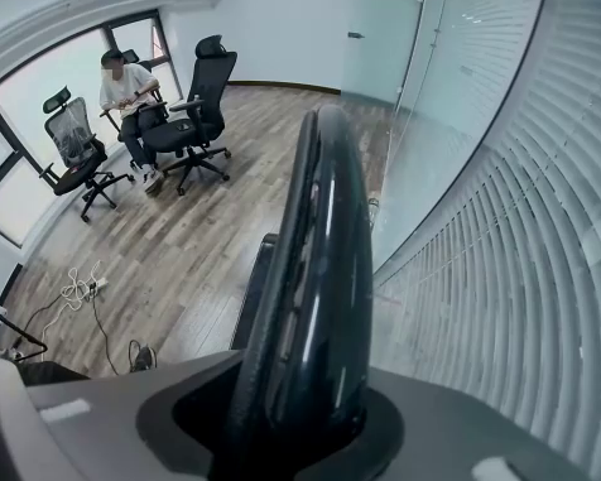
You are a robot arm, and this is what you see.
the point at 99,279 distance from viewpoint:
39 in
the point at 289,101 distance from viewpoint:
109 in
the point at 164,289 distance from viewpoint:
40 in
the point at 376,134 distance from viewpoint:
87 in
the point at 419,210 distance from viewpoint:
25 in
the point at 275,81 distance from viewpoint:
125 in
